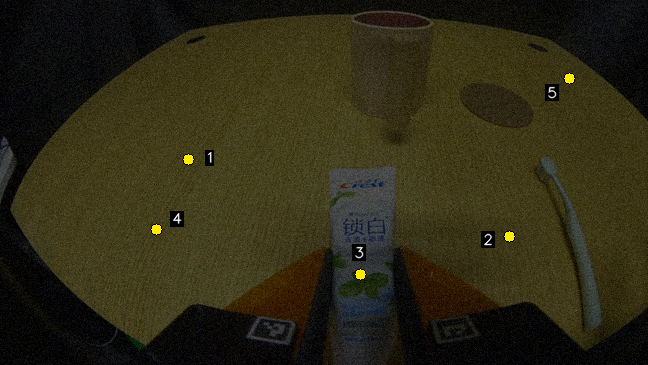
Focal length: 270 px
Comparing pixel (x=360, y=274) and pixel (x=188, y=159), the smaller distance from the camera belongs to pixel (x=360, y=274).
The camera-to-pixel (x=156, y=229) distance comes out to 18 cm.
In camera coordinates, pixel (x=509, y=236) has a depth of 14 cm.
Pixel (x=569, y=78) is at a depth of 26 cm.
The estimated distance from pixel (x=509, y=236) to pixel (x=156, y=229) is 26 cm.
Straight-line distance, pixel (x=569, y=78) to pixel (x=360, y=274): 49 cm.
